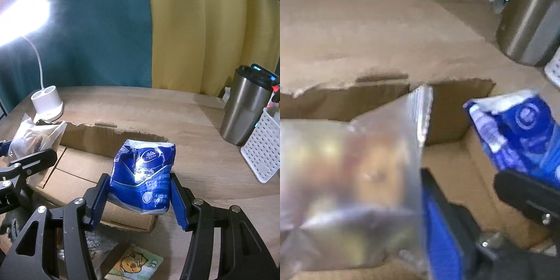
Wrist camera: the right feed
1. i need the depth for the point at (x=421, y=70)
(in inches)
12.9 inches
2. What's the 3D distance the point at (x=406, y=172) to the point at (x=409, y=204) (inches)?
0.4 inches
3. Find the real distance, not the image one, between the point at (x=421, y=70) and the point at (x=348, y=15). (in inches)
4.4 inches
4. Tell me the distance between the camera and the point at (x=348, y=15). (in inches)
13.7 inches
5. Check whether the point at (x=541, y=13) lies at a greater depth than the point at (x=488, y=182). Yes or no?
Yes
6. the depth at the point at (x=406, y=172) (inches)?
4.3 inches
